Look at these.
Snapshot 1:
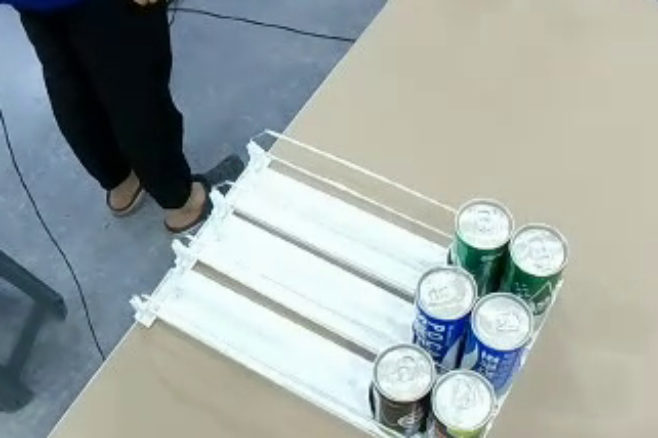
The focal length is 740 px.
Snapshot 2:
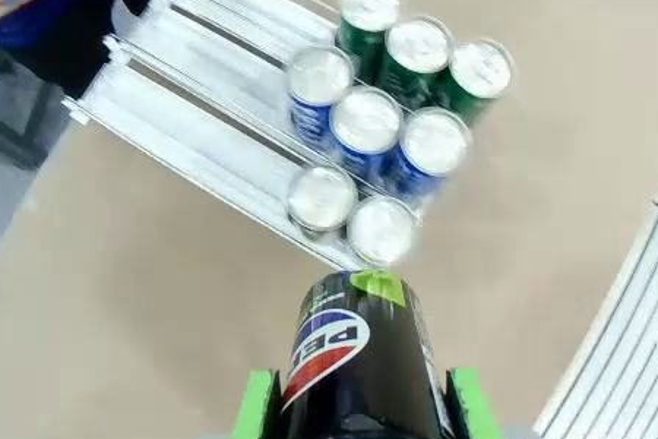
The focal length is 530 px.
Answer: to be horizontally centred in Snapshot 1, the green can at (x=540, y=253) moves left.
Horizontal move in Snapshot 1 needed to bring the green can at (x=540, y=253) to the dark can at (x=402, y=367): left.
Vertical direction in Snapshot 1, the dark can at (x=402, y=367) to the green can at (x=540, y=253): up.
